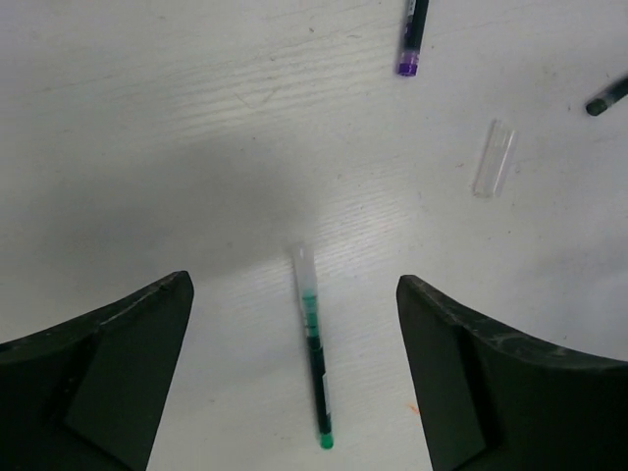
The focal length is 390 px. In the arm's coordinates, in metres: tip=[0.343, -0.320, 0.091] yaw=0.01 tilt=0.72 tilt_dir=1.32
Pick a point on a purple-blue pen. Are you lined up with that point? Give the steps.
Purple-blue pen: at (410, 54)
Spot straight below the gripper: (269, 244)
Error right in the picture ~ 0.074 m
Error up in the picture ~ 0.102 m
Picture right, in the arm's axes = (cos(yaw), sin(yaw)) = (cos(0.01), sin(0.01)) = (1.000, 0.010)
Picture up, in the arm's axes = (-sin(yaw), cos(yaw)) = (-0.010, 1.000)
Move = error right * picture right + error up * picture up = 0.074 * (1.000, 0.010) + 0.102 * (-0.010, 1.000) = (0.073, 0.103) m
New position = tip + move = (0.343, -0.320) + (0.073, 0.103) = (0.416, -0.217) m
Distance to move = sqrt(0.073**2 + 0.103**2) = 0.126 m
Lined up (within 0.02 m)? 0.126 >= 0.02, so no
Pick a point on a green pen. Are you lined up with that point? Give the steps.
Green pen: at (304, 259)
Spot straight below the gripper: (269, 244)
Error right in the picture ~ 0.020 m
Error up in the picture ~ -0.009 m
Picture right, in the arm's axes = (cos(yaw), sin(yaw)) = (cos(0.01), sin(0.01)) = (1.000, 0.010)
Picture up, in the arm's axes = (-sin(yaw), cos(yaw)) = (-0.010, 1.000)
Move = error right * picture right + error up * picture up = 0.020 * (1.000, 0.010) + (-0.009) * (-0.010, 1.000) = (0.020, -0.009) m
New position = tip + move = (0.343, -0.320) + (0.020, -0.009) = (0.363, -0.329) m
Distance to move = sqrt(0.020**2 + (-0.009)**2) = 0.022 m
Lined up (within 0.02 m)? 0.022 >= 0.02, so no
